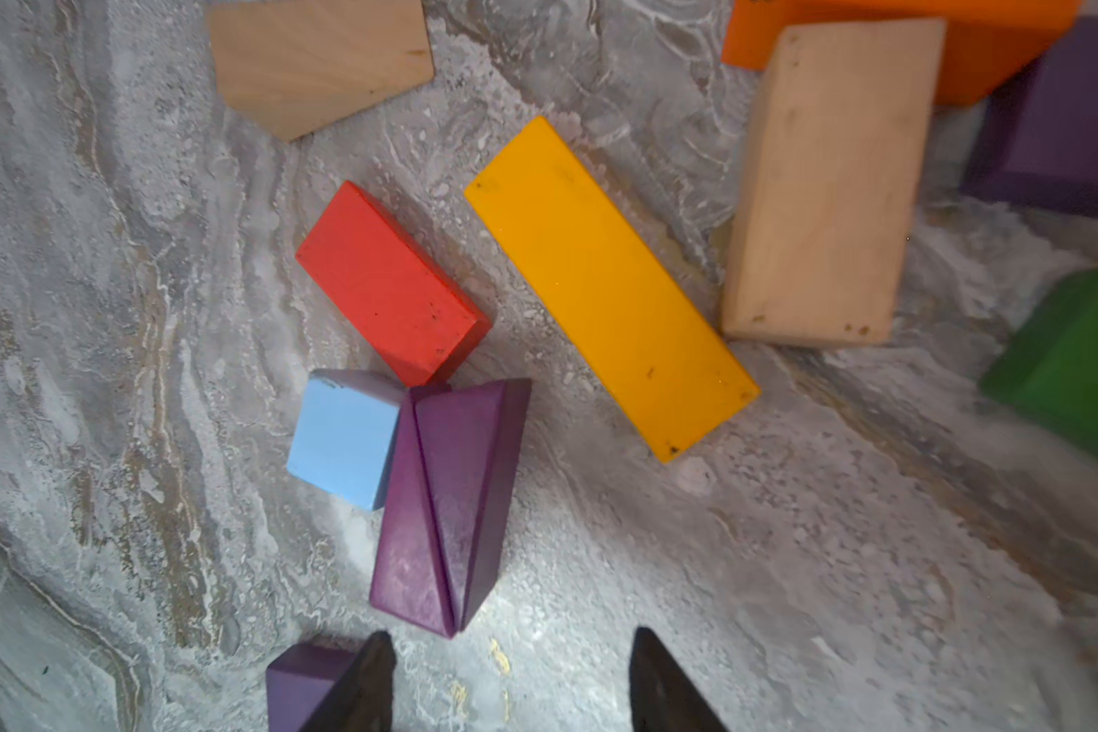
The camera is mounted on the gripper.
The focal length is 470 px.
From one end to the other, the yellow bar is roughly 9 cm.
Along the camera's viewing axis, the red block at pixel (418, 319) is 14 cm out.
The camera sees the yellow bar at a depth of 12 cm.
